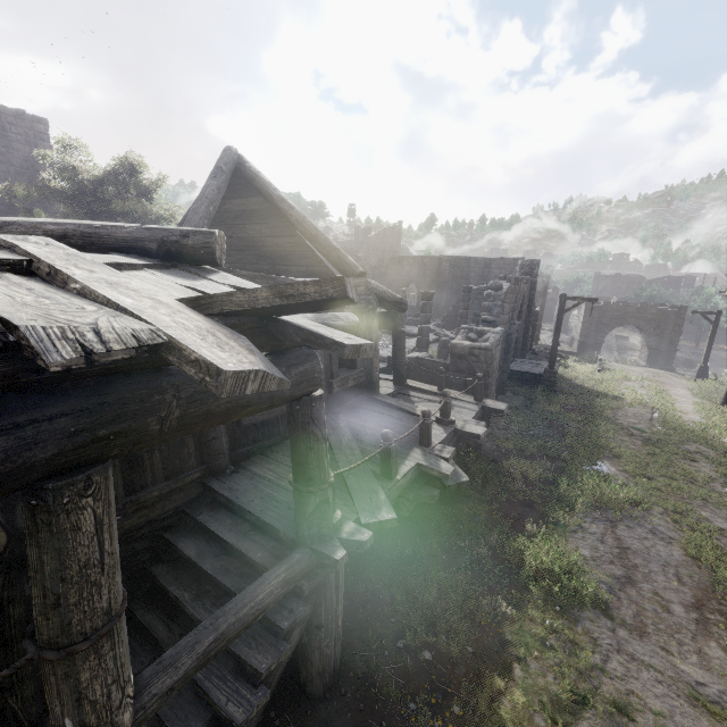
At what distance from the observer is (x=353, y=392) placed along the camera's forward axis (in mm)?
8844

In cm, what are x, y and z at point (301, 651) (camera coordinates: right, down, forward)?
(-77, 358, 452)

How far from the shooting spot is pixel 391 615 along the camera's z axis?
5.75 m

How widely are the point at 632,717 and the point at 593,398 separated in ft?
48.9

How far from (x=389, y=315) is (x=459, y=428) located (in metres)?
4.10

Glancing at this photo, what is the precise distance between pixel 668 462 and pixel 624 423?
10.9 ft

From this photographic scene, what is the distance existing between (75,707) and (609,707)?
573cm

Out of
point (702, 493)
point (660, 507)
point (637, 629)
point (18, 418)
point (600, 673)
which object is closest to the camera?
point (18, 418)

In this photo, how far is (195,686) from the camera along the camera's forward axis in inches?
143

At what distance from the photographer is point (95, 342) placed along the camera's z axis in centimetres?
165

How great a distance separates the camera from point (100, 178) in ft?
54.6

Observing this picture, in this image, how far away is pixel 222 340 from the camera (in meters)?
2.04

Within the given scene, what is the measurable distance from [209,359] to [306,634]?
4256mm

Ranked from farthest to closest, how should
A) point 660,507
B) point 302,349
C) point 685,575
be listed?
point 660,507
point 685,575
point 302,349

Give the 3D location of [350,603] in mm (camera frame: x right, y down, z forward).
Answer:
(-213, 3919, 5930)

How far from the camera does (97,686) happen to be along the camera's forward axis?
7.43ft

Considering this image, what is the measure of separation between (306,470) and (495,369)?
9.83 m

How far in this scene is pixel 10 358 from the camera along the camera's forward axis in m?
1.63

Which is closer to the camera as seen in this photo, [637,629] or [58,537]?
[58,537]

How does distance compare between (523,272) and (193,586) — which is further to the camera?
(523,272)

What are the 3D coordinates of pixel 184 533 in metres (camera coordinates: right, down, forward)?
(-2.45, 2.32, 4.98)

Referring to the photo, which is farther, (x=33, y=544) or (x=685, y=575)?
(x=685, y=575)

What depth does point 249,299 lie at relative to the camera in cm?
243
